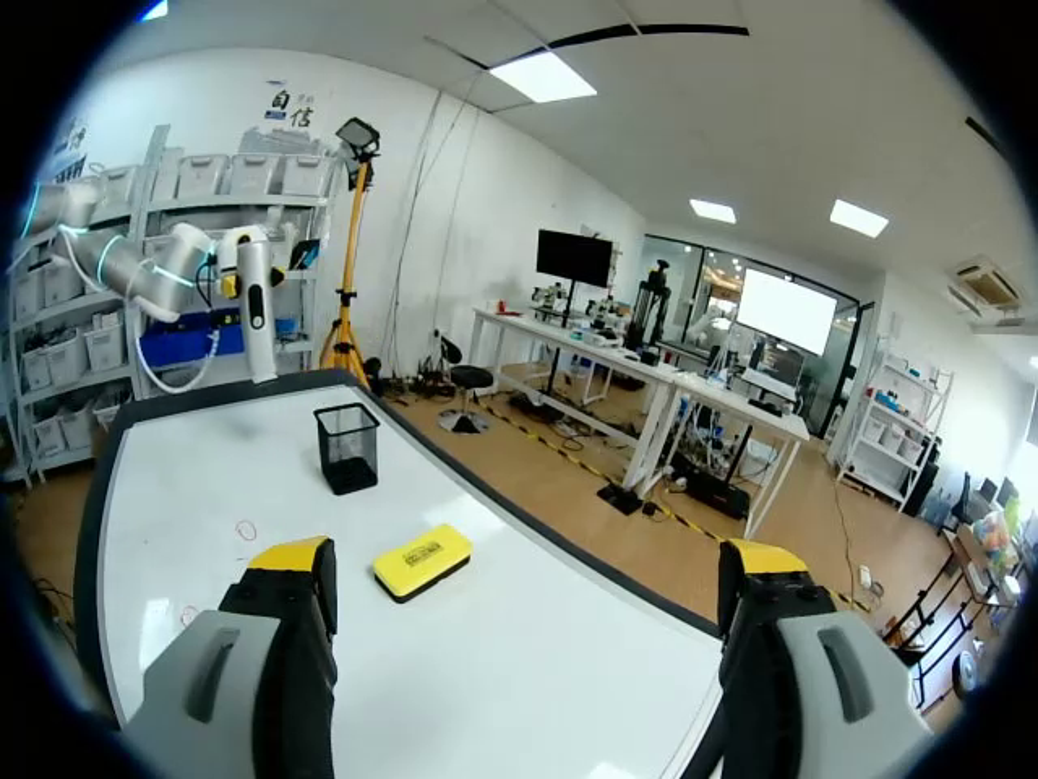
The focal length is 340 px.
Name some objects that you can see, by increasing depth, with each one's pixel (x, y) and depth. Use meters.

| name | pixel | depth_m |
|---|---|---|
| yellow whiteboard eraser | [407, 570] | 0.296 |
| black mesh pen holder | [346, 432] | 0.383 |
| white desk | [790, 429] | 1.273 |
| white projection screen | [798, 315] | 1.458 |
| white desk | [785, 391] | 1.524 |
| yellow tripod | [339, 349] | 1.687 |
| black stool | [467, 378] | 2.129 |
| black monitor | [570, 257] | 2.413 |

